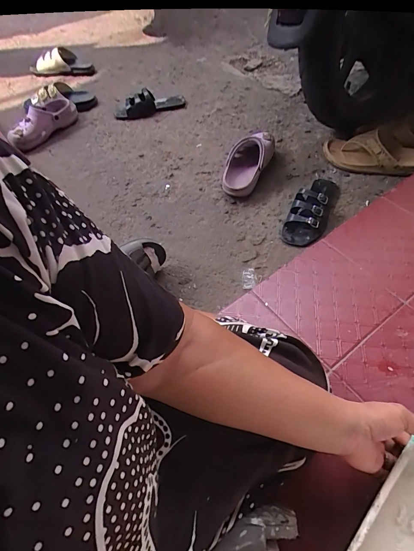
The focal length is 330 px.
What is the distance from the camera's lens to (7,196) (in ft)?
0.579

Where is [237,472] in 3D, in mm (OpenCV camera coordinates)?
(33, 214, 358)

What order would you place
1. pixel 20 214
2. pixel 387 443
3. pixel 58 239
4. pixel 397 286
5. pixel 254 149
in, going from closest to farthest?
1. pixel 20 214
2. pixel 58 239
3. pixel 387 443
4. pixel 397 286
5. pixel 254 149

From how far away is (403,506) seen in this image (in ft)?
1.296

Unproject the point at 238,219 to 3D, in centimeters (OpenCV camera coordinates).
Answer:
(7.5, -13.5, 78.9)

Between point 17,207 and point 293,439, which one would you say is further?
point 293,439

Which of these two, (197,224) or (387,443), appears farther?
(197,224)

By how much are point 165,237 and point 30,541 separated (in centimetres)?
64.2

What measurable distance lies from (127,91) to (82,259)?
1.033 meters

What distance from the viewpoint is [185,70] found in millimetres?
1137

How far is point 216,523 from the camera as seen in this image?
34.2 centimetres

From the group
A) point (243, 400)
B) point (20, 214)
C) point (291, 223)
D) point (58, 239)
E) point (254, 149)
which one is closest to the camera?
point (20, 214)

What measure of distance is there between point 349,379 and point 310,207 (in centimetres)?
37.9

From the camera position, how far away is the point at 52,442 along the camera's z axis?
7.34 inches

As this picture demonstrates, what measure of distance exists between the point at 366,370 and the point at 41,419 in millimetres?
508

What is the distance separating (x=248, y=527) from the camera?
360mm

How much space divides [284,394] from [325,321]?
0.278 metres

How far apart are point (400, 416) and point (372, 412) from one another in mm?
30

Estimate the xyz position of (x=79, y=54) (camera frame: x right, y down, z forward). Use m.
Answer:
(-0.467, -0.812, 1.213)

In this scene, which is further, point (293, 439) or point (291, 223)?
point (291, 223)

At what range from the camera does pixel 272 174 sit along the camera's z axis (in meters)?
0.846

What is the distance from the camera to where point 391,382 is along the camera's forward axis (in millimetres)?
528

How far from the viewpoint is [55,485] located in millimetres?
183
